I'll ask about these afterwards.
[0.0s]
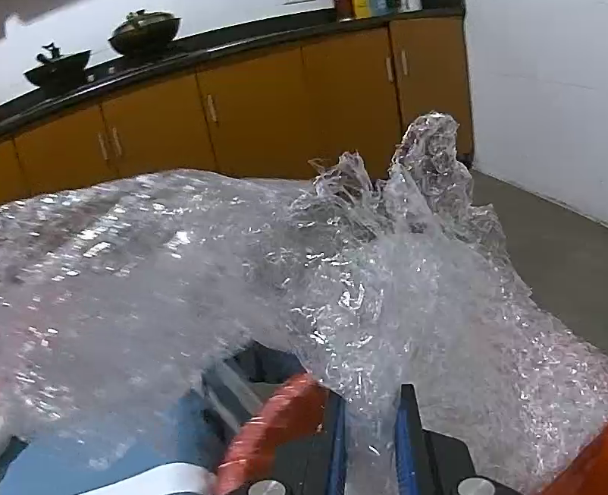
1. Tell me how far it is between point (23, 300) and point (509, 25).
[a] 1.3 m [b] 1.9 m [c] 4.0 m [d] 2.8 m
b
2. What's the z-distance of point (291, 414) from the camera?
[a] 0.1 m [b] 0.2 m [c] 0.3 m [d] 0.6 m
c
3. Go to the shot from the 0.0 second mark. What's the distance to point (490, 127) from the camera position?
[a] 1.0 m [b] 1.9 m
b
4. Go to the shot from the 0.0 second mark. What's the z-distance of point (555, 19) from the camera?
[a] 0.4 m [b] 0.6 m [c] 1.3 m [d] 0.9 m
c
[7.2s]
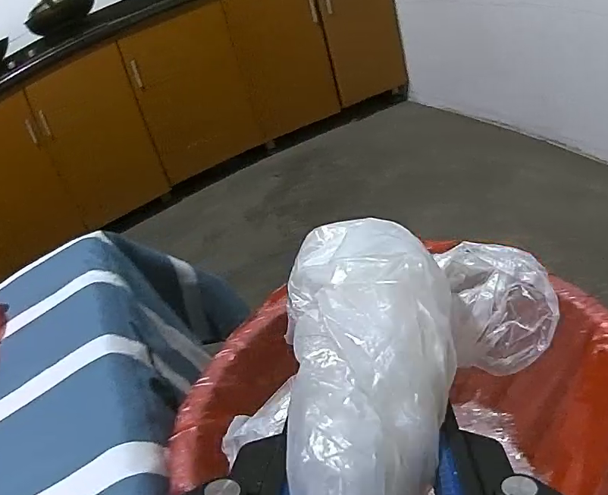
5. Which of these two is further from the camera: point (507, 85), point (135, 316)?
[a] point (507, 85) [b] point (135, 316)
a
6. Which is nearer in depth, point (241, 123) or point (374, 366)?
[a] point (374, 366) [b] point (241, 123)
a
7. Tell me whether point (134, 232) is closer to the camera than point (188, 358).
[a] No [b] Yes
a
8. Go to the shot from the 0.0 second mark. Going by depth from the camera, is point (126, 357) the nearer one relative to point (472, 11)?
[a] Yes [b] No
a
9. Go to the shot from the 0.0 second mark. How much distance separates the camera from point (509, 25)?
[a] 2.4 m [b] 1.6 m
b
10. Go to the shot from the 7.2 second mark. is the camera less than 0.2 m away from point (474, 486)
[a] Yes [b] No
a
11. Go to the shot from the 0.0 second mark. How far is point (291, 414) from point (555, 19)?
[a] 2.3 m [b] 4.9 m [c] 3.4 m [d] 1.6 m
d
